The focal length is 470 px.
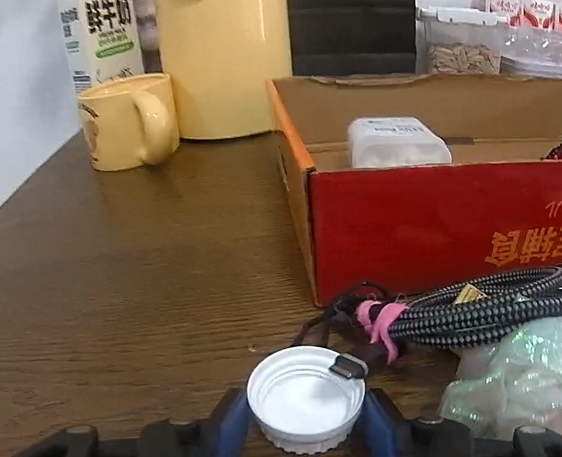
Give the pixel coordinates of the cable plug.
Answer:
(349, 366)

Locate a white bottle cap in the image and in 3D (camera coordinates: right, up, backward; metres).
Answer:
[306,405], at (0.008, -0.055, -0.139)

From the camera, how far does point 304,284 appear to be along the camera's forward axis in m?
0.248

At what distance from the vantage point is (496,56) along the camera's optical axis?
1.811 ft

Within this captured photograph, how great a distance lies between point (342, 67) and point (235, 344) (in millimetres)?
469

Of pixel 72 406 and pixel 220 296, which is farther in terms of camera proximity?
pixel 220 296

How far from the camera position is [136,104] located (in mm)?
399

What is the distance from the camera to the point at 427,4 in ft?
2.130

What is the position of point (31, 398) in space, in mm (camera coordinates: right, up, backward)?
(-119, -75, -188)

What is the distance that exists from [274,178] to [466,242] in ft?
0.645

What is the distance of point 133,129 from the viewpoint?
41.6cm

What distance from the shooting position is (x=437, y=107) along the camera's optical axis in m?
0.413

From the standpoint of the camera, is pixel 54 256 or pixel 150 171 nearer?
pixel 54 256

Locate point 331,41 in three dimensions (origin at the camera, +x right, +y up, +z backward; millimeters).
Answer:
(62, 243, -573)

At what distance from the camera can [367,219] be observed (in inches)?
7.93

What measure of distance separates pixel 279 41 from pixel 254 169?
0.533 feet

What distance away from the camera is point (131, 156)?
16.94 inches

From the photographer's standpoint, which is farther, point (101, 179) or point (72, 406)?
point (101, 179)

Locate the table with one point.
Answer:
(92, 304)

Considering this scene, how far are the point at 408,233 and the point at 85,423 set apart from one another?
0.165m
